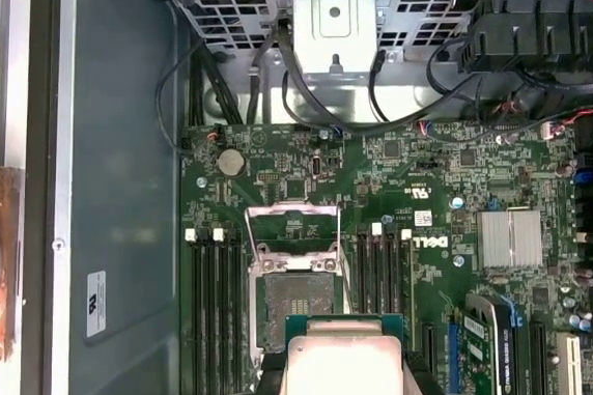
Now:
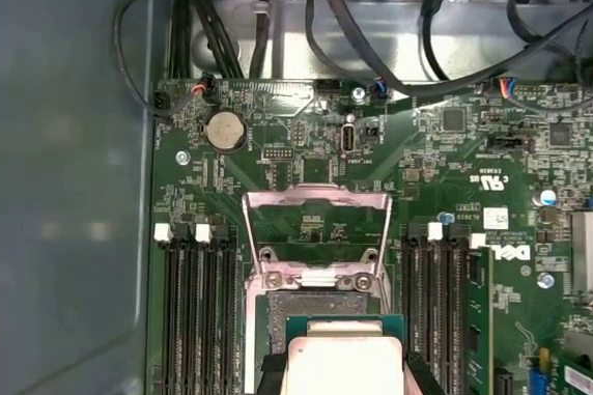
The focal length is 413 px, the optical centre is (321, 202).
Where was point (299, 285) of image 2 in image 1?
[285, 269]
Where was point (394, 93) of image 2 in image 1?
[347, 134]
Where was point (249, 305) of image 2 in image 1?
[251, 284]
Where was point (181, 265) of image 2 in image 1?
[203, 257]
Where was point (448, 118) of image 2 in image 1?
[388, 148]
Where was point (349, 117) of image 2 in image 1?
[317, 151]
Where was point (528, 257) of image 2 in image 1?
[446, 245]
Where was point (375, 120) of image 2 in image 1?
[336, 152]
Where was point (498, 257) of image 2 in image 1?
[425, 245]
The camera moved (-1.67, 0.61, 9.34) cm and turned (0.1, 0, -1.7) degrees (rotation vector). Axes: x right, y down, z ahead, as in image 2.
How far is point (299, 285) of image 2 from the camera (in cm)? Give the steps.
In image 1: (285, 269)
Lens distortion: small
Without the rotation = (285, 269) rotated by (-0.1, 0, 1.7) degrees = (283, 269)
Shift in x = 283 - 299 = -16 px
Pixels from centre = 283 - 321 = -38 px
Depth = (focal length * move right - pixels from centre * move ahead) / shift = (413 * (-1.67) - (-38) * 9.34) / (-16) = (-689.71 - (-354.92)) / (-16) = -334.79 / (-16) = 20.9 cm
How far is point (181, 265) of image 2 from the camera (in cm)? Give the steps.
In image 1: (203, 257)
Lens distortion: small
Without the rotation = (203, 257) rotated by (-0.1, 0, 1.7) degrees = (201, 254)
Shift in x = 201 - 181 = 20 px
Pixels from centre = 201 - 321 = -120 px
Depth = (focal length * move right - pixels from centre * move ahead) / shift = (413 * (-1.67) - (-120) * 9.34) / 20 = (-689.71 - (-1120.8)) / 20 = 431.09 / 20 = 21.6 cm
